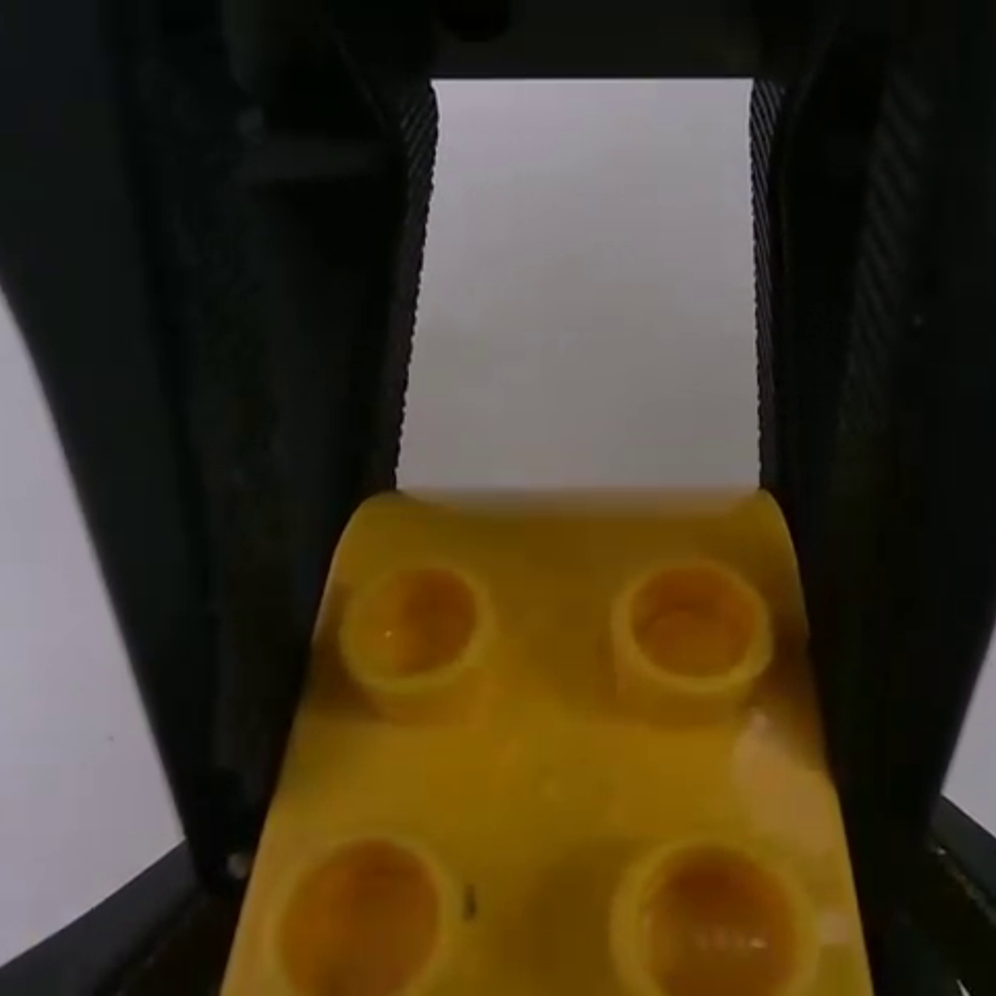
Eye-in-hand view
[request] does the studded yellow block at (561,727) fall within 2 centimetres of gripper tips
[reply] nope
